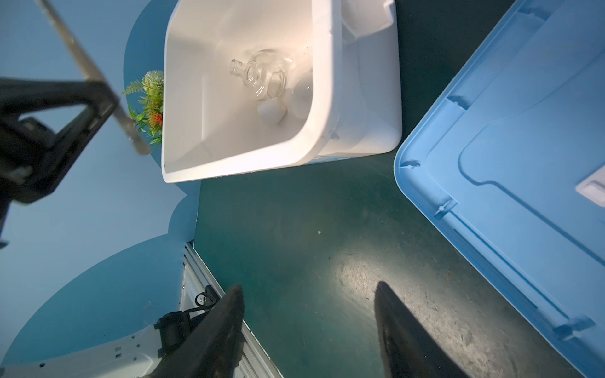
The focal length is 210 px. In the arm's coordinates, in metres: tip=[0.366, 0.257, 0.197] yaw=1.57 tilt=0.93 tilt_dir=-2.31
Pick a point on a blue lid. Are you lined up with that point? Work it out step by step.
Blue lid: pixel (501, 158)
Going straight down, the gripper lands at: (423, 237)
Offset right in the image ≈ 0.067 m
Offset up in the image ≈ 0.071 m
Image right, in the arm's axes = (cos(yaw), sin(yaw)) = (cos(1.57), sin(1.57)) = (0.001, 1.000)
Image up, in the arm's axes = (-sin(yaw), cos(yaw)) = (-1.000, 0.001)
Move = offset right × image right + offset up × image up = 0.067 × (0.001, 1.000) + 0.071 × (-1.000, 0.001) = (-0.071, 0.067) m
New position = tip + move = (0.366, 0.257) + (-0.071, 0.067) = (0.295, 0.324) m
Length of the move = √((-0.071)² + 0.067²) = 0.098 m
Lined up (within 0.02 m)? 0.098 ≥ 0.02, so no
